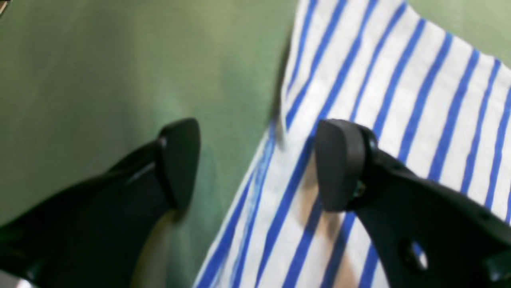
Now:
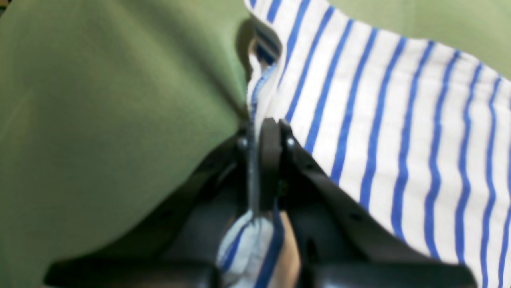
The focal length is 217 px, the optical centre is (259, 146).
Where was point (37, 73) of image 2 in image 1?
[63, 72]
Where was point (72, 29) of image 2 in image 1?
[99, 24]
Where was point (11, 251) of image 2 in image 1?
hidden
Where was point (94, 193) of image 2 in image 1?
hidden
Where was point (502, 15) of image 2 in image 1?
out of view
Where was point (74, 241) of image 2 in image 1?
hidden
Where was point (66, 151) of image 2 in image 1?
[94, 159]
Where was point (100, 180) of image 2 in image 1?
hidden
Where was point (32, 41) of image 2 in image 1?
[57, 36]
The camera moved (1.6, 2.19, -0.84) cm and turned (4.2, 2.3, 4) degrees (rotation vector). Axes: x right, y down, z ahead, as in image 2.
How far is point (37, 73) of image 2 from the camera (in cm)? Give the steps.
Same point in image 1: (63, 72)
Lens distortion: too large to triangulate
Depth by eye ~ 14.8 cm
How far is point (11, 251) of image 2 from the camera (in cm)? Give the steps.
Same point in image 1: hidden, so can't triangulate
Depth by eye ~ 11.6 cm
